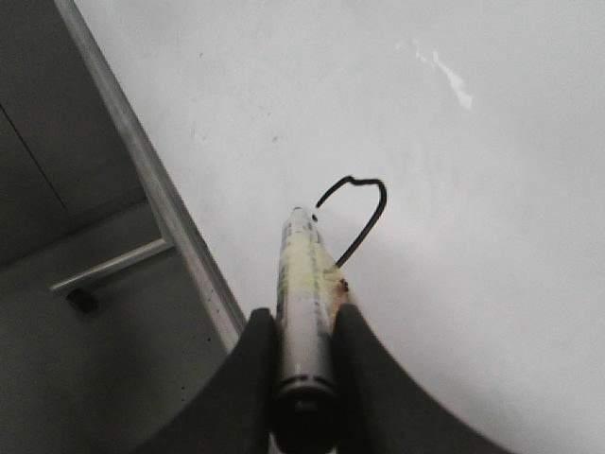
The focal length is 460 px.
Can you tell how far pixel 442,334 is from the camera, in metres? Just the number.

0.170

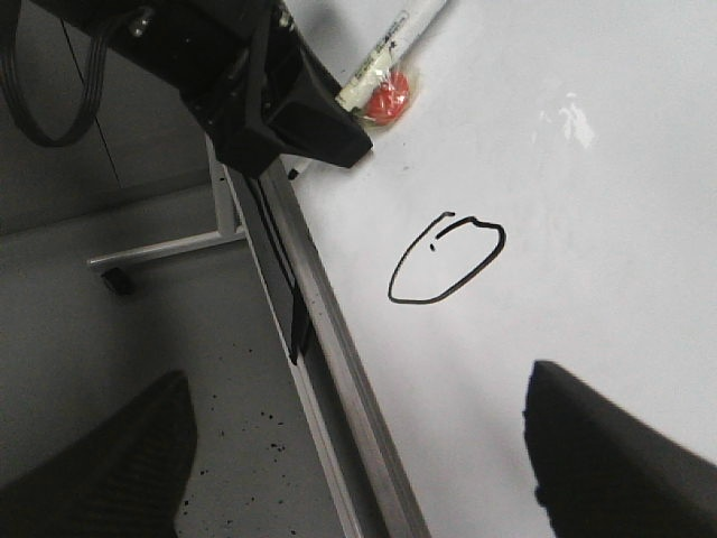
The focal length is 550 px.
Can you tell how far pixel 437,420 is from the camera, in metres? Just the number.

0.258

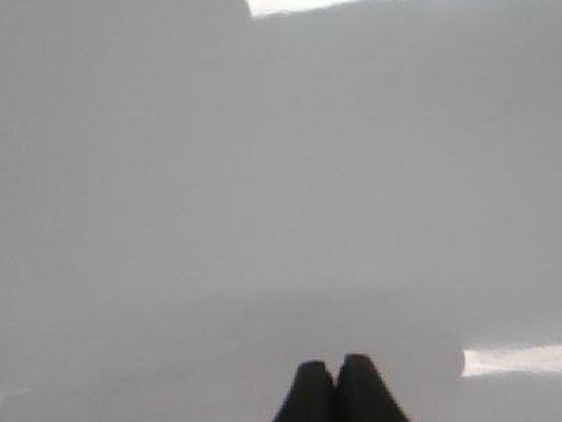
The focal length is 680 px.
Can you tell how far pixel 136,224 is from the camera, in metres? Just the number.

0.231

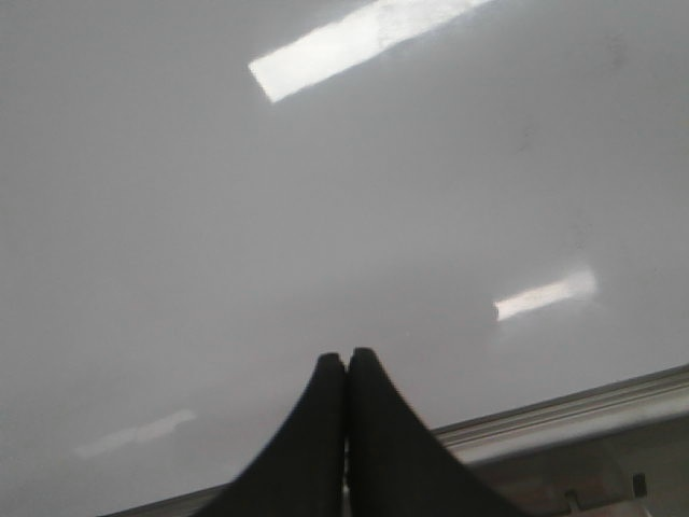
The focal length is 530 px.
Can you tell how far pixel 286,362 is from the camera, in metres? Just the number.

0.252

